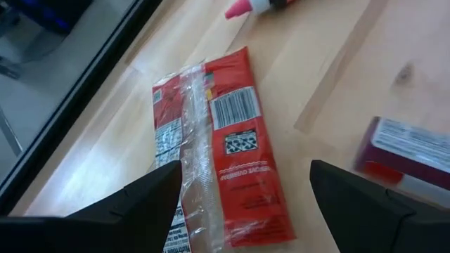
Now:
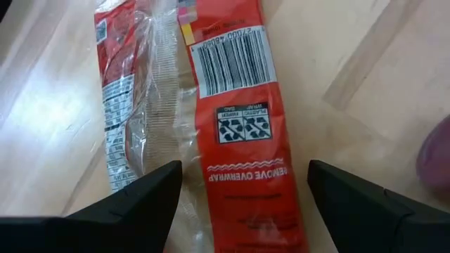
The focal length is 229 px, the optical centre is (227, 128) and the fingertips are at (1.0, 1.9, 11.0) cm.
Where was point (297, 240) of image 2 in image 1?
[280, 213]
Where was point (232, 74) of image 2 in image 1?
[233, 114]
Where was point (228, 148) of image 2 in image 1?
[231, 157]
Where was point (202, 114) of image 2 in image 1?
[215, 139]
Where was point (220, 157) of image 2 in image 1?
[226, 163]
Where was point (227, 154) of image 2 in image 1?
[231, 160]
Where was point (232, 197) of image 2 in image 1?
[234, 186]
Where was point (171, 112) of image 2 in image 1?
[199, 139]
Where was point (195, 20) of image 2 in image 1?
[213, 86]
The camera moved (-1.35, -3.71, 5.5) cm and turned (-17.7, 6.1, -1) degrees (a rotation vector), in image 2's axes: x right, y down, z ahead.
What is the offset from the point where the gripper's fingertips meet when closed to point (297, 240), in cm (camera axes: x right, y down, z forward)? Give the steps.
Match in image 1: (280, 213)
Lens distortion: small
Without the rotation = (280, 213) rotated by (17.7, -6.1, 1) degrees = (251, 138)
Disparity in y = 138 - 240 = -102 px
Pixels from centre = 138 - 128 = 10 px
Depth = (focal length × move down - pixels from centre × move ahead) / disparity = (229 × (-3.71) - 10 × 5.5) / (-102) = (-849.59 - 55) / (-102) = -904.59 / (-102) = 8.9 cm
Right of the camera = (x - centre x) × depth / focal length = (297 - 227) × 8.9 / 229 = 2.7 cm
Down from the camera = (y - centre y) × depth / focal length = (240 - 128) × 8.9 / 229 = 4.4 cm
From the fingertips = (right, down, depth) - fingertips = (2.7, 4.4, 8.9) - (1.0, 1.9, 11.0) = (1.7, 2.5, -2.1) cm
Would the fingertips close on that exact spot? maybe
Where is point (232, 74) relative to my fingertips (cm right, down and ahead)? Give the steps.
Match in image 1: (233, 114)
Lens distortion: small
Without the rotation = (233, 114) rotated by (17.7, -6.1, 1) degrees = (209, 39)
Disparity in y = 39 - 74 = -35 px
Pixels from centre = 39 - 128 = -89 px
Depth = (focal length × move down - pixels from centre × move ahead) / disparity = (229 × (-3.71) - (-89) × 5.5) / (-35) = (-849.59 - (-489.5)) / (-35) = -360.09 / (-35) = 10.3 cm
Right of the camera = (x - centre x) × depth / focal length = (232 - 227) × 10.3 / 229 = 0.2 cm
Down from the camera = (y - centre y) × depth / focal length = (74 - 128) × 10.3 / 229 = -2.4 cm
From the fingertips = (right, down, depth) - fingertips = (0.2, -2.4, 10.3) - (1.0, 1.9, 11.0) = (-0.8, -4.3, -0.7) cm
Would the fingertips close on that exact spot? no
